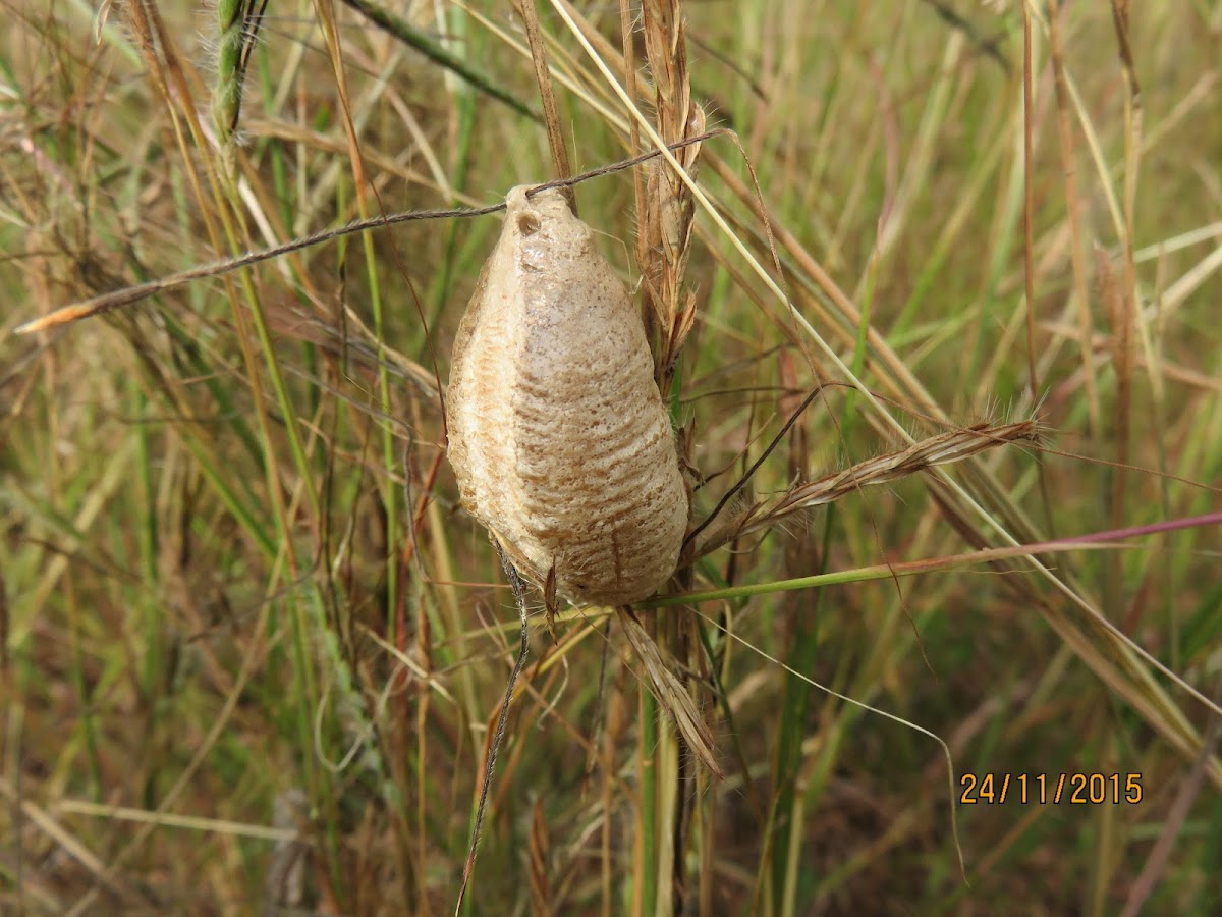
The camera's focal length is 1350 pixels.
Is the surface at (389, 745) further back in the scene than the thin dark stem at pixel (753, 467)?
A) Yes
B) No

A) Yes

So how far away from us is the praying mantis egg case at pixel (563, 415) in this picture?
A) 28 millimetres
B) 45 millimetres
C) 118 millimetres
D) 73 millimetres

C) 118 millimetres

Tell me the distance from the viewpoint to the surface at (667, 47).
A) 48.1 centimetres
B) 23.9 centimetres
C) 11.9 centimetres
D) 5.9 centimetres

C) 11.9 centimetres

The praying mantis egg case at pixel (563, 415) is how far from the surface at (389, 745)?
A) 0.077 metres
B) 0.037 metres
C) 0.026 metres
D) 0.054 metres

A) 0.077 metres

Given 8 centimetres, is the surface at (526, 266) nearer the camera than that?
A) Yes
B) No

B) No

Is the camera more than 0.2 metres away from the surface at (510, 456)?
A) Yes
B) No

B) No

